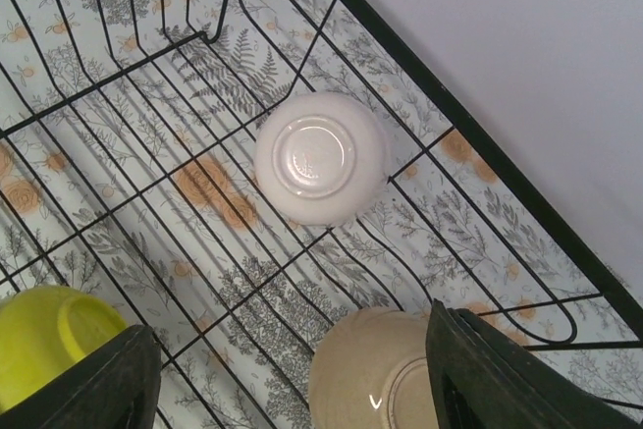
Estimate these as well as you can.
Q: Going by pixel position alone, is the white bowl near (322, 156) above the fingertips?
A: Yes.
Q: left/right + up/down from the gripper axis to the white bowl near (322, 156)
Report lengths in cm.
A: Right: 2.1 centimetres / down: 3.2 centimetres.
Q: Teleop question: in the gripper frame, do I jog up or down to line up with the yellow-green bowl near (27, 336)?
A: Down.
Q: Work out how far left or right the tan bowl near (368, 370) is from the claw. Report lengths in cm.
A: Right: 4.9 centimetres.
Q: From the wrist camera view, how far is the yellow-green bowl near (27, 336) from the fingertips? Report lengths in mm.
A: ~167 millimetres.
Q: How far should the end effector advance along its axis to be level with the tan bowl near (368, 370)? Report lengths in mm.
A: ~120 millimetres.
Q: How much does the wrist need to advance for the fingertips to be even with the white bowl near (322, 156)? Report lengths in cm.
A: ~21.4 centimetres.
